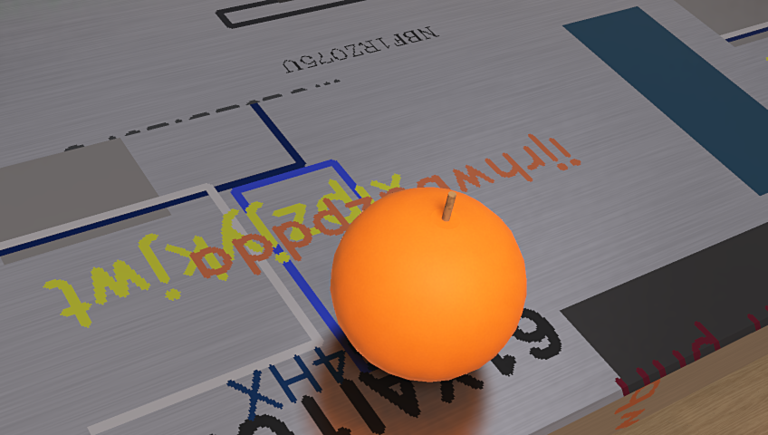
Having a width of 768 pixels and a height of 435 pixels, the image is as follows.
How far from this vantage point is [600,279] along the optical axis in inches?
15.63

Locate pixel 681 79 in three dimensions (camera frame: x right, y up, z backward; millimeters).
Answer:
(141, 65, -504)

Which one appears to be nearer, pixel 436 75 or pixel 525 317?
pixel 525 317

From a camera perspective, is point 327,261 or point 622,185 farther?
point 622,185

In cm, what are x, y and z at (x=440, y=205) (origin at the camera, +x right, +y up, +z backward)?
(1.7, 0.4, -32.7)

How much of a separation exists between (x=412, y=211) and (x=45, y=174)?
0.490 ft

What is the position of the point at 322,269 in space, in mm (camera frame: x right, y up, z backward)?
(-22, -18, -378)

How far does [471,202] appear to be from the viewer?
333mm

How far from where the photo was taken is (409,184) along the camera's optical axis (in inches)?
16.49

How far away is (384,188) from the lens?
0.415 metres

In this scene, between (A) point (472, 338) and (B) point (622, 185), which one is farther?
(B) point (622, 185)

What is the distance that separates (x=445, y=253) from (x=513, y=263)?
2.5 cm

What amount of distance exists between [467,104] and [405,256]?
0.164m

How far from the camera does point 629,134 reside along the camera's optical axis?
466 mm

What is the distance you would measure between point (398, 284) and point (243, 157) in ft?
0.414

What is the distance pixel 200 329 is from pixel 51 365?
0.158 ft

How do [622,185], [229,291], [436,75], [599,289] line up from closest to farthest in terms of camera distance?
1. [229,291]
2. [599,289]
3. [622,185]
4. [436,75]

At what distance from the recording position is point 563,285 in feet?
1.284

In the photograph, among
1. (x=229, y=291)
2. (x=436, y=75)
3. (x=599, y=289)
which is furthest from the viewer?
(x=436, y=75)

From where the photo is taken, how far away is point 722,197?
444 millimetres

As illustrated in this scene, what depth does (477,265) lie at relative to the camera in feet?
1.035

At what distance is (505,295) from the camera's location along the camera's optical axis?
320mm

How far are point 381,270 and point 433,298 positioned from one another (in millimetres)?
18
